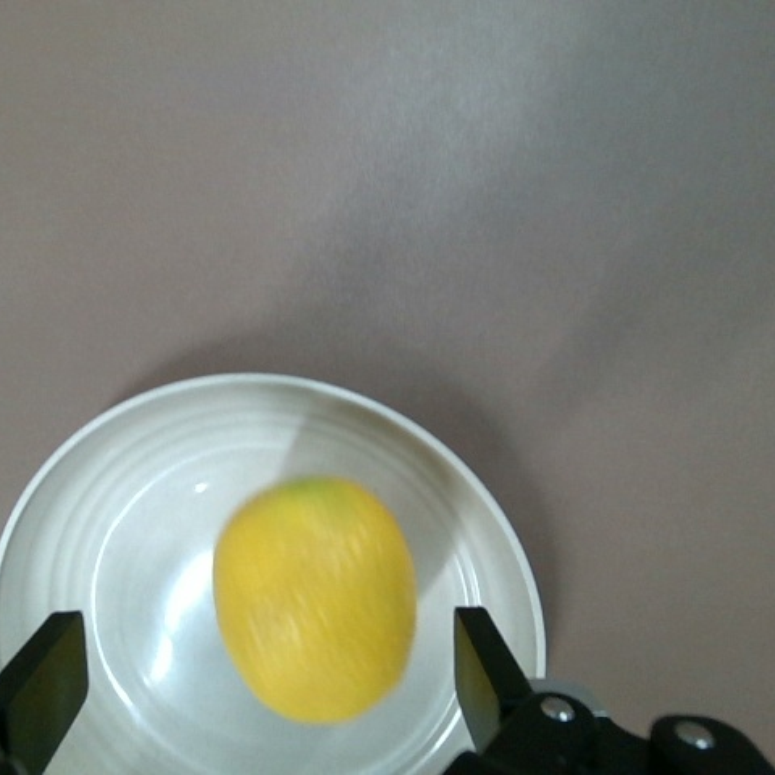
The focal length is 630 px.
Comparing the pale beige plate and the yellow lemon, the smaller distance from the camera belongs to the yellow lemon.
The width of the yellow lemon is 6 centimeters.
